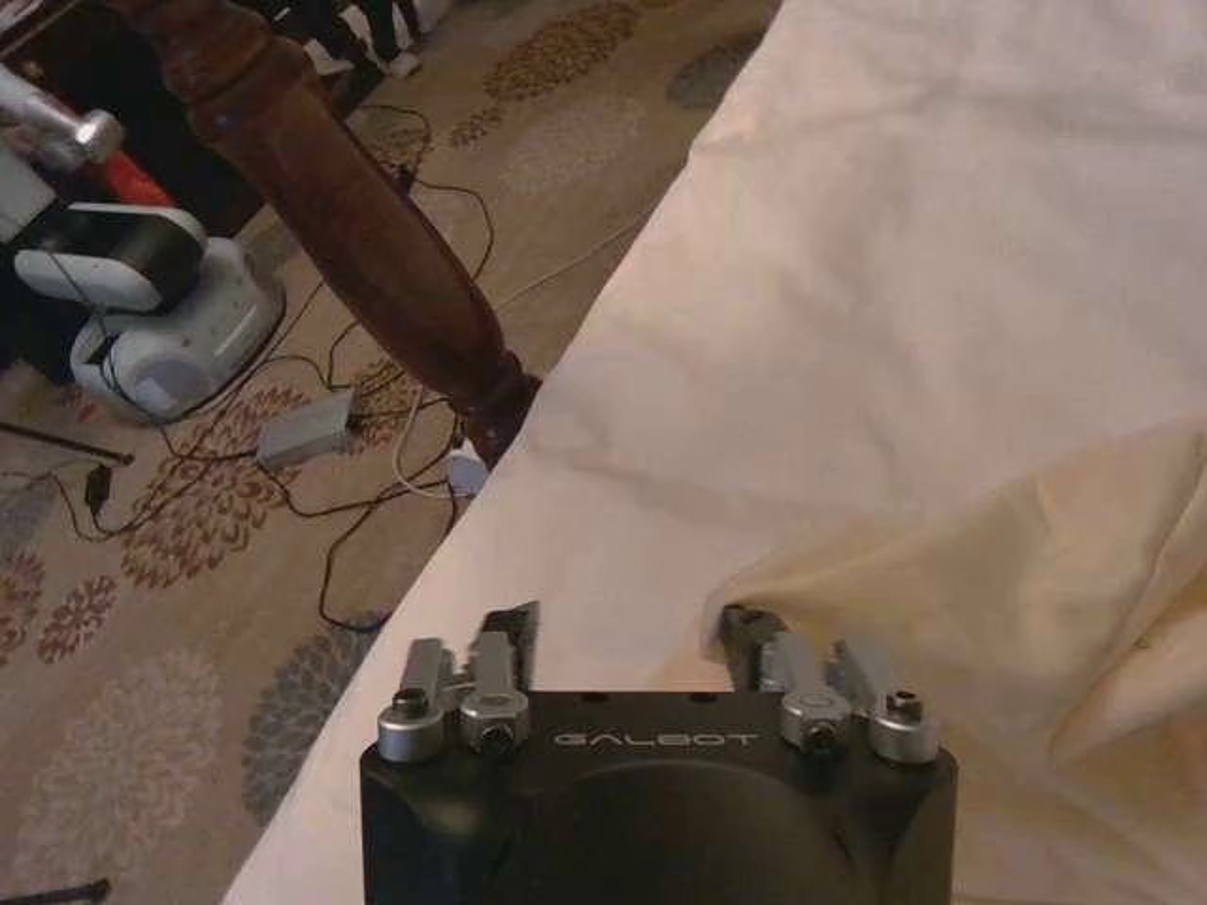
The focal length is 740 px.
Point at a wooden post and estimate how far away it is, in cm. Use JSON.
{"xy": [249, 89], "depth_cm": 46.5}
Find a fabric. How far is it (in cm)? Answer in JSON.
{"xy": [911, 283], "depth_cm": 41.3}
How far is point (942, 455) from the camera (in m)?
0.357
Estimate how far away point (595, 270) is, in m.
1.678
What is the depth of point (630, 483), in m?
0.415
